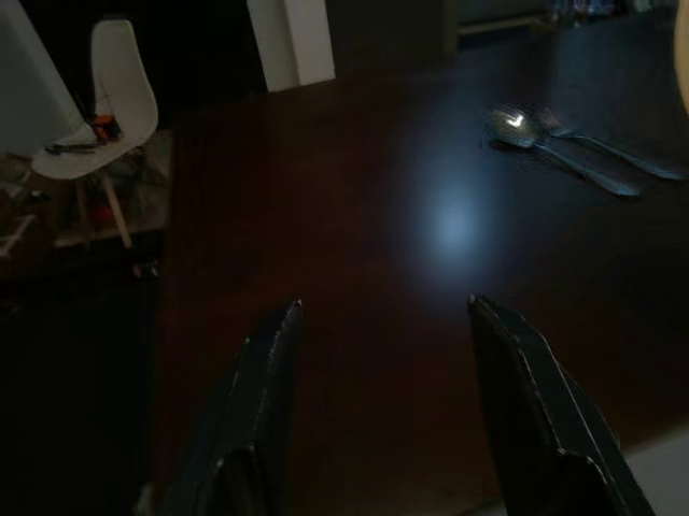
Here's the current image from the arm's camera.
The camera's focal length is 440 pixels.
**how far away is the spoon at (x=516, y=124) from the camera in this shot
(Unit: m) Number only.**
0.447

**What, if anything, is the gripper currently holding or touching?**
The gripper is not holding anything.

**Please give distance of the spoon at (x=516, y=124) from the spot at pixel (x=275, y=275). (Unit: m) Number only.**
0.295

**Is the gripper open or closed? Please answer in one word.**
Open

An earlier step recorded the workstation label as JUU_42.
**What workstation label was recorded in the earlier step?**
JUU_42

**Please give distance of the spot at pixel (x=310, y=269) from the spot at pixel (x=493, y=338). (Unit: m) Number only.**
0.255

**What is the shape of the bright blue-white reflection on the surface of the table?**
Roughly oval

